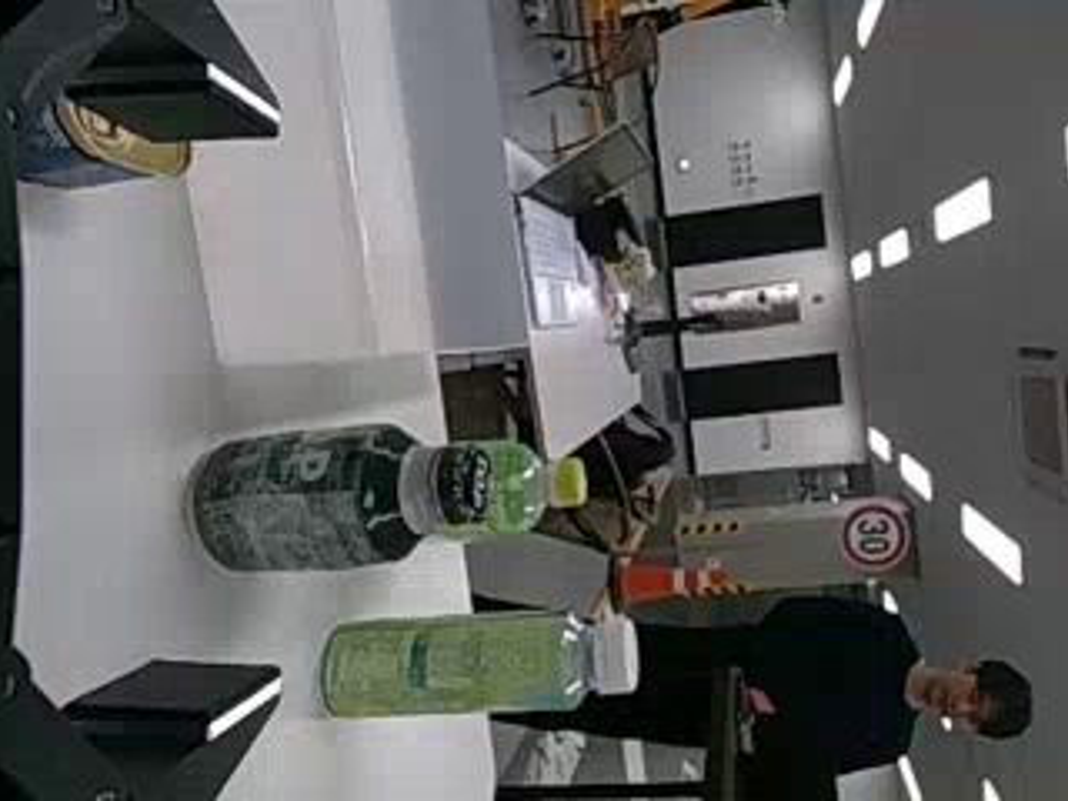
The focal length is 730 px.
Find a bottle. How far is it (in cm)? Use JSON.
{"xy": [515, 659], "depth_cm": 41.1}
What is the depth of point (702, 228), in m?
7.523
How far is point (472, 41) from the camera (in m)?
0.597
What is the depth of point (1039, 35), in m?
3.781
